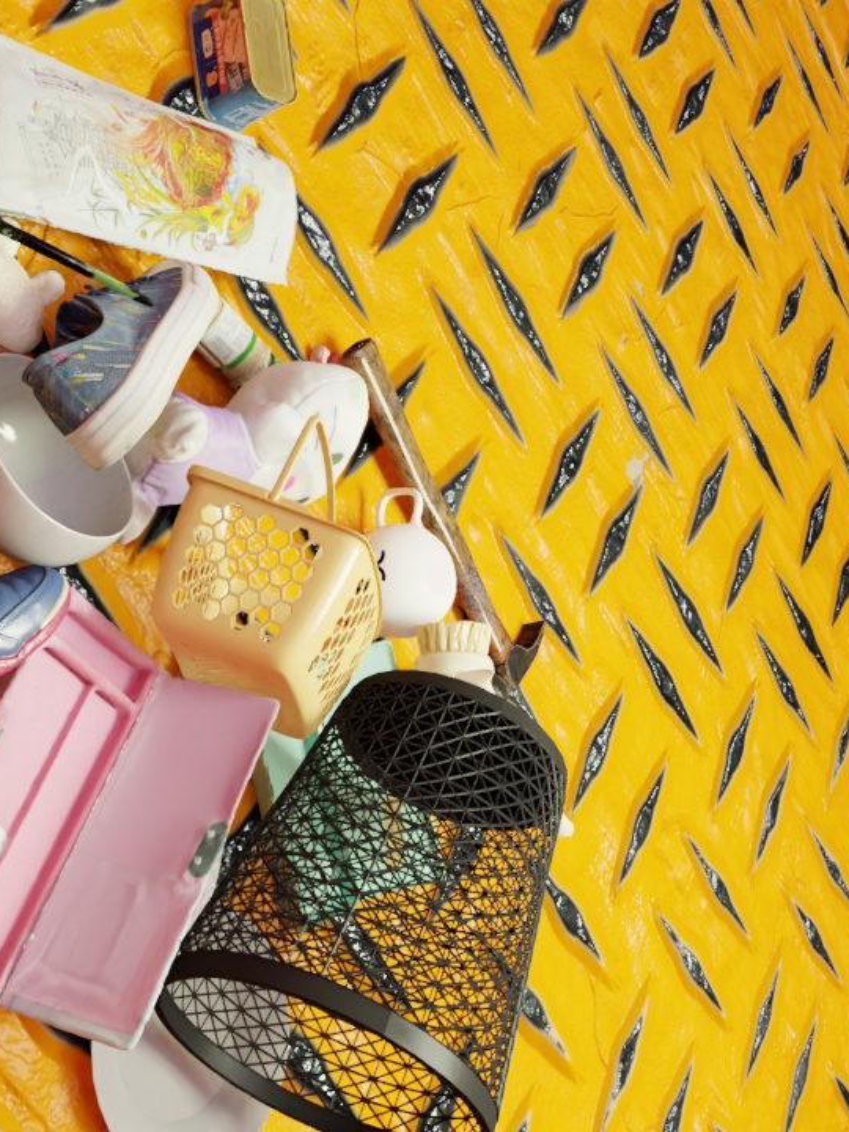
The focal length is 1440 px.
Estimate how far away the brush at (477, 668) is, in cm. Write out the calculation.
Edges: (418, 643), (574, 826)
Real size parallel to the image plane ~ 19.0 cm
Apparent size = sqrt((574 - 418)**2 + (826 - 643)**2) = 240 px
Depth = focal length * real size / apparent size = 1440 * 19.0 / 240 = 114.0 cm
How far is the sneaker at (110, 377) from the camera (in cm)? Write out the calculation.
Edges: (198, 266), (86, 463)
Real size parallel to the image plane ~ 14.2 cm
Apparent size = sqrt((198 - 86)**2 + (463 - 266)**2) = 227 px
Depth = focal length * real size / apparent size = 1440 * 14.2 / 227 = 90.1 cm
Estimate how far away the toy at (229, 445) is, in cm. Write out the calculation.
Edges: (133, 484), (369, 407)
Real size parallel to the image plane ~ 17.0 cm
Apparent size = sqrt((369 - 133)**2 + (484 - 407)**2) = 248 px
Depth = focal length * real size / apparent size = 1440 * 17.0 / 248 = 98.7 cm
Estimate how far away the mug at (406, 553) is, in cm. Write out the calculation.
Edges: (391, 488), (413, 636)
Real size parallel to the image plane ~ 11.7 cm
Apparent size = sqrt((413 - 391)**2 + (636 - 488)**2) = 150 px
Depth = focal length * real size / apparent size = 1440 * 11.7 / 150 = 112.3 cm
